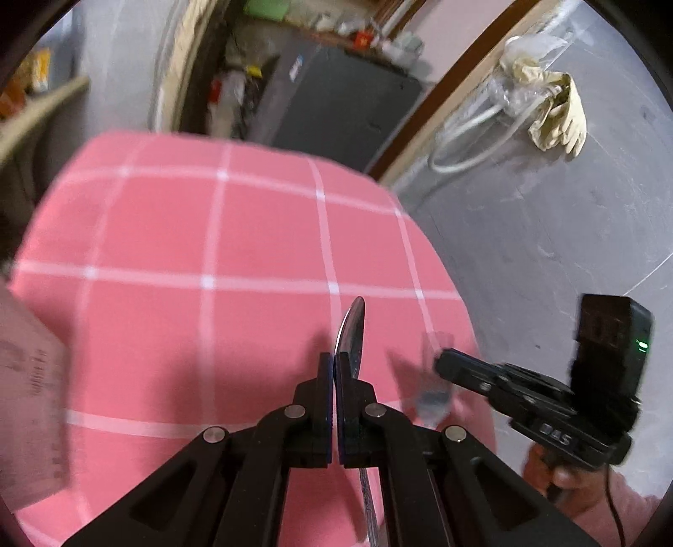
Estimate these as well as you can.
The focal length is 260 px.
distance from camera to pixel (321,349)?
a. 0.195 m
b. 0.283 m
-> a. 0.195 m
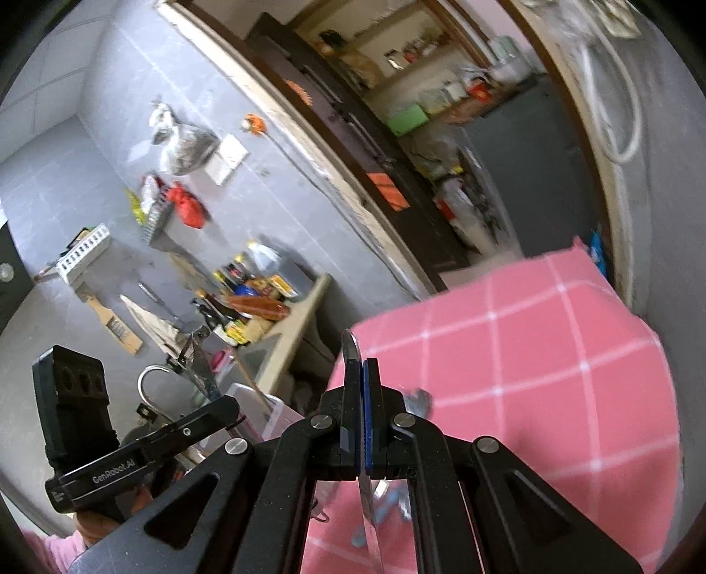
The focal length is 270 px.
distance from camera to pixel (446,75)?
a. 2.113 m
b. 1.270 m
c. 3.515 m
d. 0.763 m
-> b. 1.270 m
